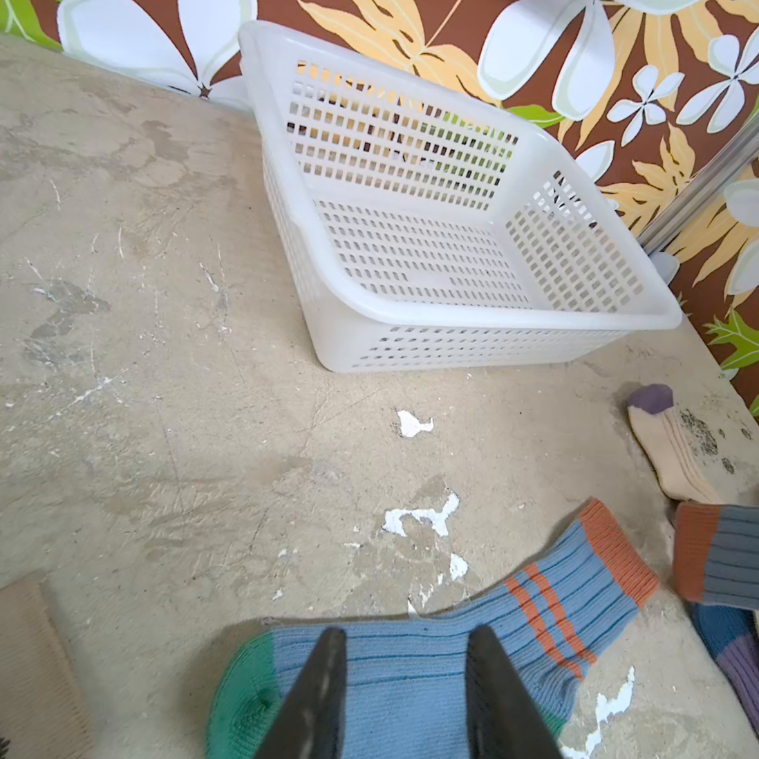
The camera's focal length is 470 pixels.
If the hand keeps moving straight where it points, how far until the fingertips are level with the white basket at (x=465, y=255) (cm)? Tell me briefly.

Around 43.5 cm to go.

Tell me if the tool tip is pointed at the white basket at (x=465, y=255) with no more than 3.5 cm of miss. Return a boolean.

False

